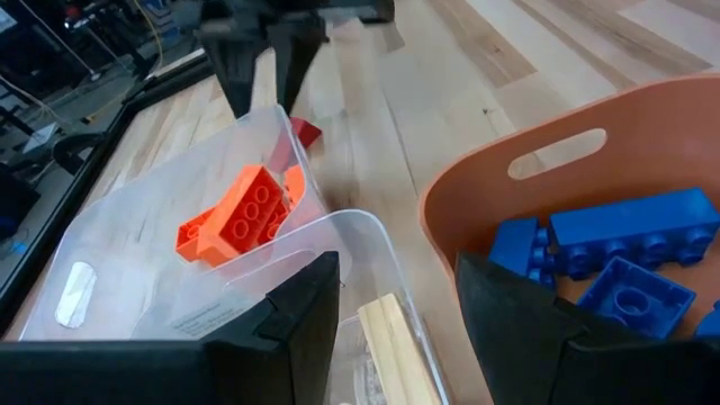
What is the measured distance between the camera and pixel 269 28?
290mm

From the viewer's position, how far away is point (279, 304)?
0.233 feet

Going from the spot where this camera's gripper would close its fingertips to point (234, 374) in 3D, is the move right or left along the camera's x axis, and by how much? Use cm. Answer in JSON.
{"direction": "left", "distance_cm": 2.4}

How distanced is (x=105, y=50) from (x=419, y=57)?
15.372 ft

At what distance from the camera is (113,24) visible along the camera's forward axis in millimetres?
3685

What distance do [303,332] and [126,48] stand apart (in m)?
4.801

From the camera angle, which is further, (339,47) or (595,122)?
(339,47)

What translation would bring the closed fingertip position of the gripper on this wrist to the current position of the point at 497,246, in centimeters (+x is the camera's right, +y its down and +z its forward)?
(5.8, 0.2, 7.4)

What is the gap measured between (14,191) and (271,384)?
161.16 inches

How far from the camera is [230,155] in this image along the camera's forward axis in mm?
317

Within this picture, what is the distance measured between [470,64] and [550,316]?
1.125 feet

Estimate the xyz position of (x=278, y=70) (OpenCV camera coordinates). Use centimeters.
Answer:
(-7.1, -11.4, 30.4)

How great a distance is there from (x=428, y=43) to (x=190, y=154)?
0.289m

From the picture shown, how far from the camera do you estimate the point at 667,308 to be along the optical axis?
15.7 centimetres

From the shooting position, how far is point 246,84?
1.060 ft

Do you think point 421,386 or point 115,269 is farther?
point 115,269

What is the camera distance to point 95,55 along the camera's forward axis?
3816 mm

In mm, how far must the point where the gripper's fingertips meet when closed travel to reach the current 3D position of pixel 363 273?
140

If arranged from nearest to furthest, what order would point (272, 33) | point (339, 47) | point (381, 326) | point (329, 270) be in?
point (329, 270) < point (381, 326) < point (272, 33) < point (339, 47)

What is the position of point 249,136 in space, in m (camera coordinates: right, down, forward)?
(-0.096, -0.059, 0.307)

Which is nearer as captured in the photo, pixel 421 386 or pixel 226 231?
pixel 421 386

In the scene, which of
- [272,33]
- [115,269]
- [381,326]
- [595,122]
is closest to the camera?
[595,122]

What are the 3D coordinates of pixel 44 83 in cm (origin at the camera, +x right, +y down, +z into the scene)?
(-323.1, -123.9, 364.9)

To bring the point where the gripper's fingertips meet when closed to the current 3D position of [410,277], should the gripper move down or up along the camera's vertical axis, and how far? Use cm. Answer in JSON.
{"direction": "down", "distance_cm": 2.6}

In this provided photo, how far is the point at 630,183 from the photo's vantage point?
0.184 meters

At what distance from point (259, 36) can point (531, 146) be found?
0.232 m

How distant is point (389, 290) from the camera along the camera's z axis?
0.760 feet
